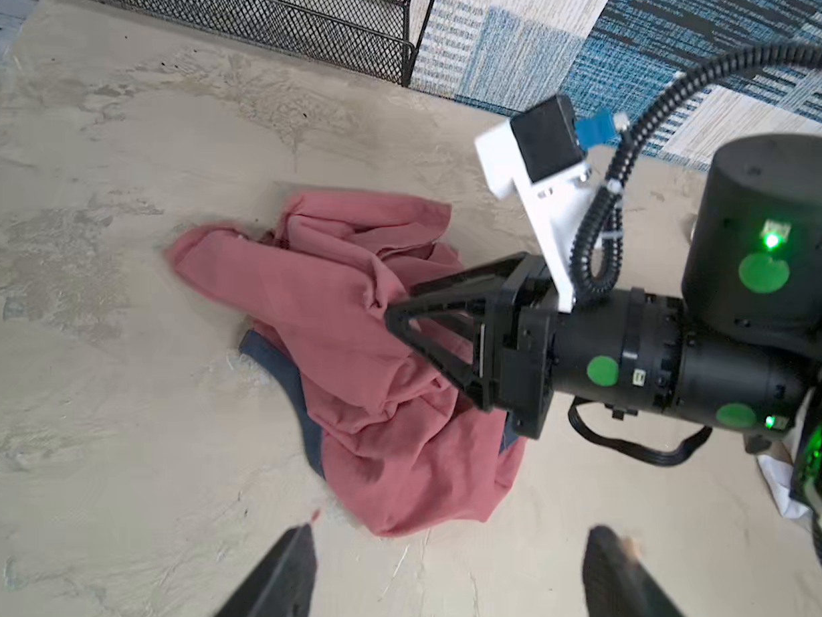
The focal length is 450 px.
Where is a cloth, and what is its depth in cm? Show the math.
Position in the image: (417, 466)
Edges: (297, 196), (403, 534)
Span in the image = sqrt((403 - 297)^2 + (534 - 196)^2) = 354 px
Actual span: about 26.6 cm
Depth = focal length * actual span / span in the image = 450 * 26.6 / 354 = 33.8 cm
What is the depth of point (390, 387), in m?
0.313
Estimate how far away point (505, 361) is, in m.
0.213
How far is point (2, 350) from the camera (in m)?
0.300
